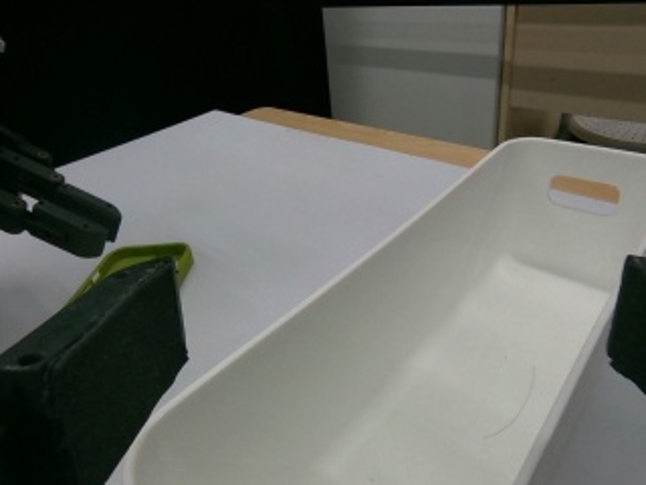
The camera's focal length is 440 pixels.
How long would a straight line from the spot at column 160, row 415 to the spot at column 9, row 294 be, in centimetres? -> approx 32.0 centimetres
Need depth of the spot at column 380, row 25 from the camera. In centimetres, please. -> Approximately 157.0 centimetres.
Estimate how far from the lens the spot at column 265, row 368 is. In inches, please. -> Maybe 6.5 inches.
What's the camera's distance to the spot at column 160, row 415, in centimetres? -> Its depth is about 13.7 centimetres.
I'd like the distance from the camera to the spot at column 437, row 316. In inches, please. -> It's 10.4 inches away.
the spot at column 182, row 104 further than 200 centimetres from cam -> no
